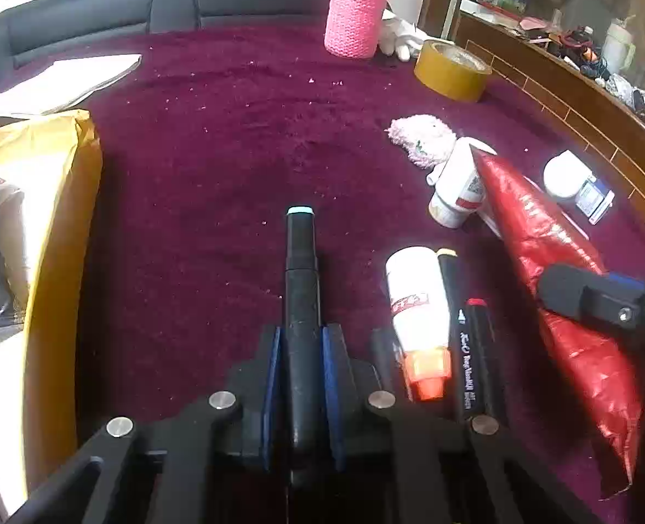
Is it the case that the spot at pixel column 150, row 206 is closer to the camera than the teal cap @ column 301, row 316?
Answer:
Nope.
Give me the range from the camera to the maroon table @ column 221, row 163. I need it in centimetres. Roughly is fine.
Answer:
That's 22 centimetres.
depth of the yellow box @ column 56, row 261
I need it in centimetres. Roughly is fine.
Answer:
Maybe 11 centimetres.
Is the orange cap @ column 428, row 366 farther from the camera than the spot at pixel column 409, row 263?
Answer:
Nope.
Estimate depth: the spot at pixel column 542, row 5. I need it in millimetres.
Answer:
It's roughly 817 millimetres from the lens.
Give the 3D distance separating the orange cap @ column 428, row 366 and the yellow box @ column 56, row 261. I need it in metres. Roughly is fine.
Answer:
Roughly 0.17 metres in a straight line.
